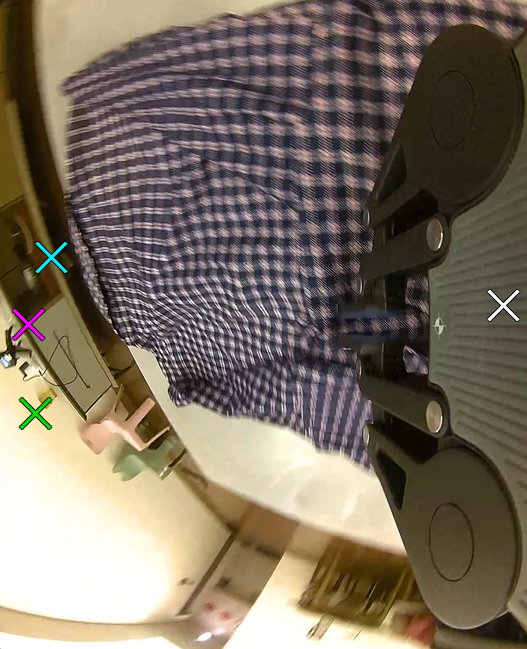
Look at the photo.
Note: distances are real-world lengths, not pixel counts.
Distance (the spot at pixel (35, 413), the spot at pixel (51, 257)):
1.044 meters
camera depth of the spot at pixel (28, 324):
1.081 meters
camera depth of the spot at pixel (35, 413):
1.468 meters
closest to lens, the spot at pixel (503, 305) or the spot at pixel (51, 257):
the spot at pixel (503, 305)
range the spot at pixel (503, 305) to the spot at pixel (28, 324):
1.516 meters
